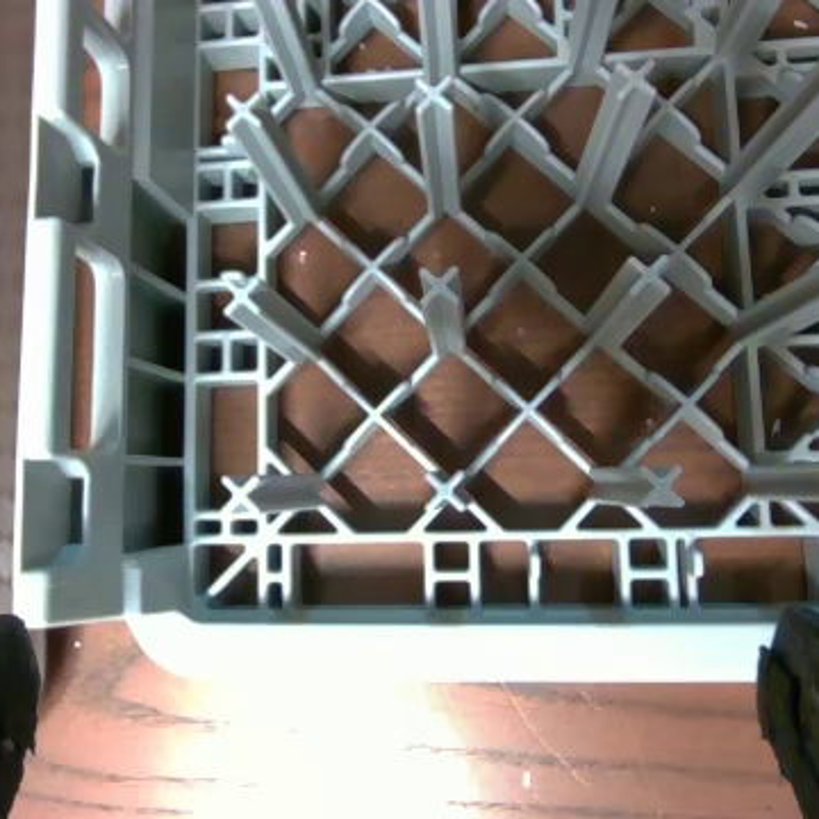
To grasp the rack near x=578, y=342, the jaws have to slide right.
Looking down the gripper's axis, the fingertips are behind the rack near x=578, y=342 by 7 inches.
